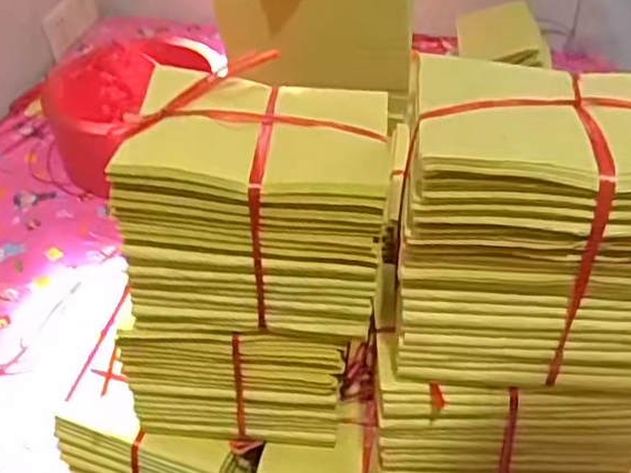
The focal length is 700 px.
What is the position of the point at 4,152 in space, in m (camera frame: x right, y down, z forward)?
(-0.496, -0.134, 1.100)

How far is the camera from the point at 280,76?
3.089 ft

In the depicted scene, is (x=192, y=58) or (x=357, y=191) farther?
(x=192, y=58)

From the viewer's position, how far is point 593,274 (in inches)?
14.14

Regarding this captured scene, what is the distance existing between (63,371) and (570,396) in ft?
1.885

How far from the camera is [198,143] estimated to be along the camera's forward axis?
429 mm

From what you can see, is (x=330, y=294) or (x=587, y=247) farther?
(x=330, y=294)

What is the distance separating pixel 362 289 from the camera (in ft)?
1.458

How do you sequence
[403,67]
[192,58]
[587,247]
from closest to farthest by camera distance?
[587,247] < [403,67] < [192,58]

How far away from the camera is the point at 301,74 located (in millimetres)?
925

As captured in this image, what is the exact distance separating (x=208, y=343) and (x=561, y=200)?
0.866 feet

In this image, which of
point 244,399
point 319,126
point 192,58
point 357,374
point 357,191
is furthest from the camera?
point 192,58

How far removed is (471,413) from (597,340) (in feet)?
0.299

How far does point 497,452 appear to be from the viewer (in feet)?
1.501

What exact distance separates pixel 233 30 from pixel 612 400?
2.239 feet

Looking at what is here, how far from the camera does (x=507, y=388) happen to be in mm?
423

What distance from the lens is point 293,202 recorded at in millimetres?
404

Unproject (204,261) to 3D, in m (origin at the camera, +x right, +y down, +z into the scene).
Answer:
(-0.070, 0.016, 0.440)

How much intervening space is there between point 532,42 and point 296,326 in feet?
3.224

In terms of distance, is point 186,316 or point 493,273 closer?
point 493,273

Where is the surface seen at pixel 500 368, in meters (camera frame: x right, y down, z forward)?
(0.106, 0.076, 0.409)

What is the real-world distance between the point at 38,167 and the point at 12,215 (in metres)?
0.109

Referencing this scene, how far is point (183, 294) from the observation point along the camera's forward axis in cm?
46.2
